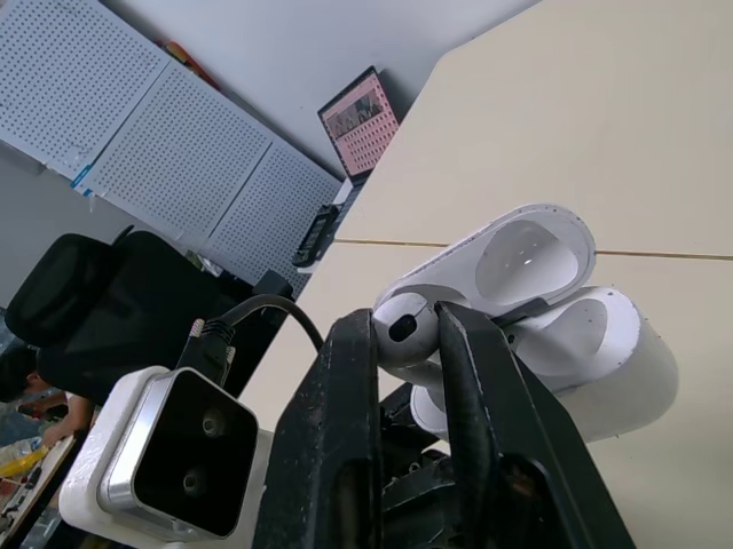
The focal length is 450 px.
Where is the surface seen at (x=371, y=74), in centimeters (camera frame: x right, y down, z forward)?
(0.6, -42.9, 94.4)

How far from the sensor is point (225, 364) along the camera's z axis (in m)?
0.17

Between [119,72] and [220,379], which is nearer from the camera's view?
[220,379]

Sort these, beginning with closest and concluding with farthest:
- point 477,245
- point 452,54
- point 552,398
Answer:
point 552,398 < point 477,245 < point 452,54

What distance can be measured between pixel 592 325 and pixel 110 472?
12.2 centimetres

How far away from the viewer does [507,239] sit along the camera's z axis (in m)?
0.10

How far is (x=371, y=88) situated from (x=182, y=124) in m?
0.71

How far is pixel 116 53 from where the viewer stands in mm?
1273

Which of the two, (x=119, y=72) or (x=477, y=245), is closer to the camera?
(x=477, y=245)

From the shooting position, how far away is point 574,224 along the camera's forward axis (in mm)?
94

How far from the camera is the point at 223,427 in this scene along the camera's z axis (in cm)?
13.6

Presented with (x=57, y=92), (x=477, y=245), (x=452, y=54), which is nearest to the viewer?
(x=477, y=245)

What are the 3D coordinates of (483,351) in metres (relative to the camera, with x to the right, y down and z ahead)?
(0.019, 0.012, 0.075)

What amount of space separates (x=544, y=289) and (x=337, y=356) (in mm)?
50

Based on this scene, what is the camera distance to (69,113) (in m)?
1.25

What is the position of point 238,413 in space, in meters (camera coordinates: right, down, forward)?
(-0.042, 0.044, 0.144)

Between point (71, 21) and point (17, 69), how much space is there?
195mm

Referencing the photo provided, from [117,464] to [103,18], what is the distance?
5.042ft

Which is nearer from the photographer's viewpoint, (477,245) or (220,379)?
(477,245)

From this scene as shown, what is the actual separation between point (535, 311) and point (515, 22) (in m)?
0.70

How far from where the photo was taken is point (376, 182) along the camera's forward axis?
0.76m

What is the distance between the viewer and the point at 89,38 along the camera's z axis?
1.24 metres

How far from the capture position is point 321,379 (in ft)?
0.24
